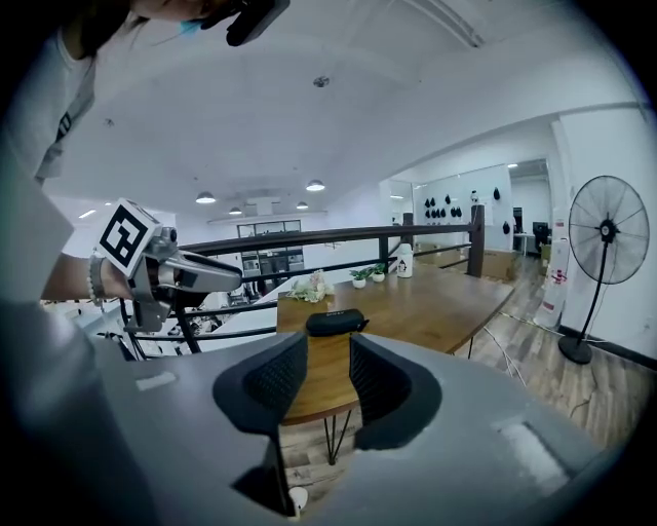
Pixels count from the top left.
[INFO] depth to the spot at pixel x=313, y=318 (centimeters): 41
[INFO] nearer to lens (the spot at pixel x=404, y=163 / the case @ x=338, y=324): case @ x=338, y=324
[INFO] the spot at pixel x=313, y=318 → the case @ x=338, y=324 length (centimeters): 7
[INFO] the spot at pixel x=418, y=129 camera depth (centimeters): 183
[INFO] closest between the spot at pixel x=343, y=305 and the spot at pixel x=246, y=322: spot at pixel x=343, y=305
[INFO] spatial distance the spot at pixel x=307, y=222 to the spot at pixel x=246, y=322 (centimeters): 561
